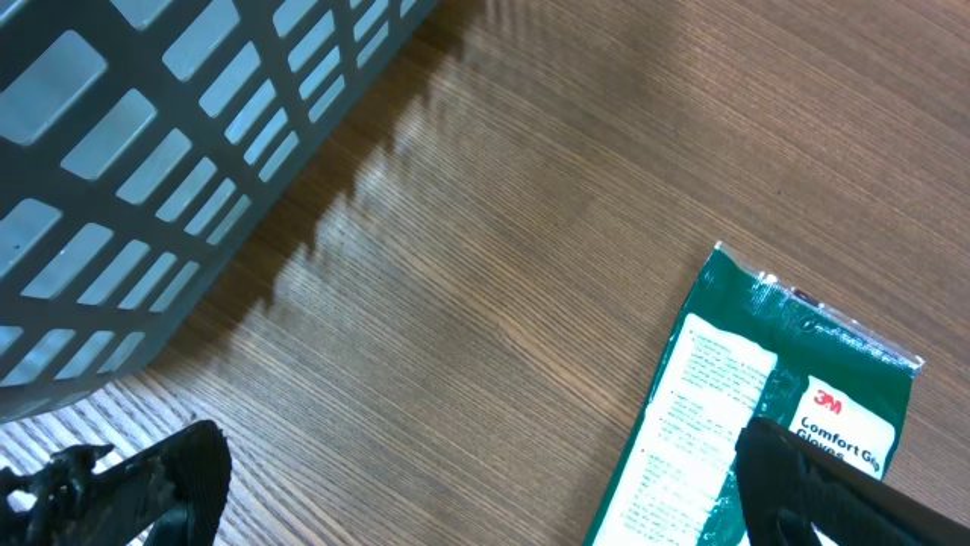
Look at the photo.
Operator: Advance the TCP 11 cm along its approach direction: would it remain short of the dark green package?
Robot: Yes.
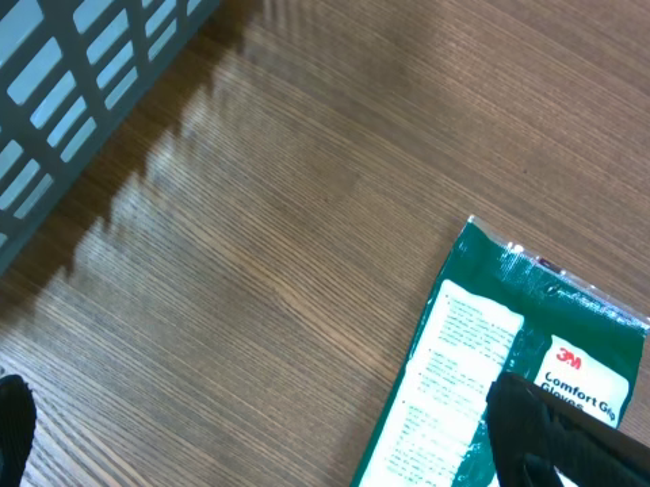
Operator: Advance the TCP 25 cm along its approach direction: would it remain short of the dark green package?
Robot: No.
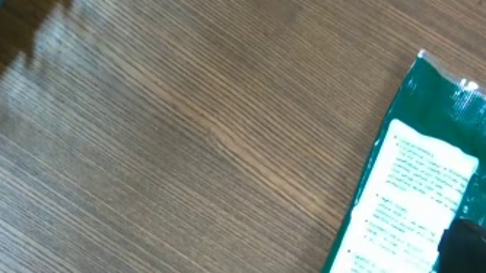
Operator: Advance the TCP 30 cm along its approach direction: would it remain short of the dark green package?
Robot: No.
